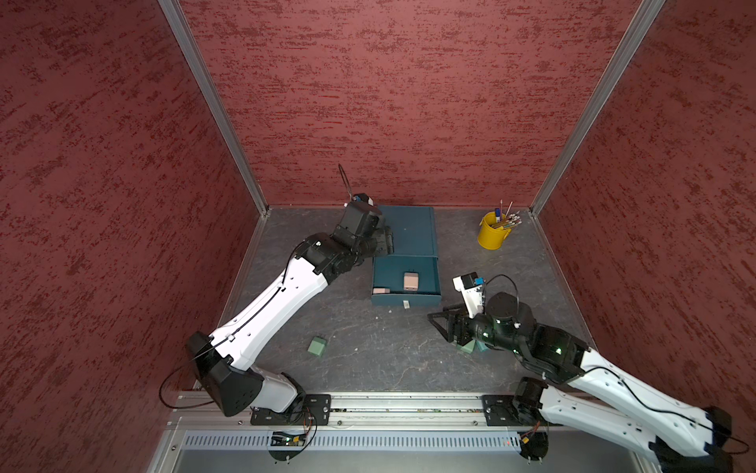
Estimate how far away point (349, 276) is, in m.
1.019
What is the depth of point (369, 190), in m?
1.204
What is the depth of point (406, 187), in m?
1.193
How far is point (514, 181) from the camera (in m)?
1.168
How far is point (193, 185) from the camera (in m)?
0.823
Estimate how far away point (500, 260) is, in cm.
107.0
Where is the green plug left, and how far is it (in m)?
(317, 346), 0.842 m
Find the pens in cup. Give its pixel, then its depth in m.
(507, 219), 0.972 m
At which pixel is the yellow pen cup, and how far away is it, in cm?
(490, 237), 105.9 cm
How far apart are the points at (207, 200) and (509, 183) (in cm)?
110.6
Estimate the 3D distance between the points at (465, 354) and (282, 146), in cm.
93.3
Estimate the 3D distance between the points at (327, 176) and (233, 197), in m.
0.355
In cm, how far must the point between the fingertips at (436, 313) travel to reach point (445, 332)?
6.8
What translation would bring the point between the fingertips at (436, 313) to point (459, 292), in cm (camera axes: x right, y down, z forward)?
3.9, -6.5, -6.8
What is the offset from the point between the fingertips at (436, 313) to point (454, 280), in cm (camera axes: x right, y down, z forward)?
3.1, -8.8, -5.6
